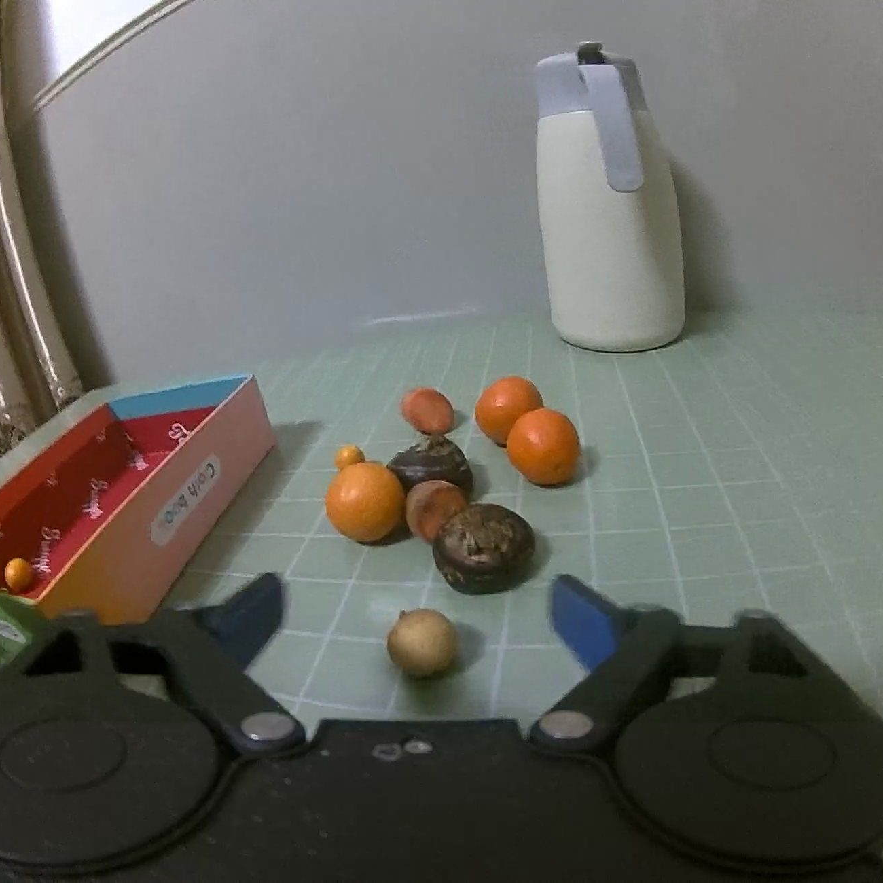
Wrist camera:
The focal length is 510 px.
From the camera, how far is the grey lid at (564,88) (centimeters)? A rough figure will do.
Looks like 31 centimeters.
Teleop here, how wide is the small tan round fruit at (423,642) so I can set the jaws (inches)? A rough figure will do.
roughly 1 inch
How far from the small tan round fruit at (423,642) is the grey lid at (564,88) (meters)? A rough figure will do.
That's roughly 0.40 meters.
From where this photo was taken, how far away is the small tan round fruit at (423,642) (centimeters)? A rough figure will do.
17 centimeters from the camera.
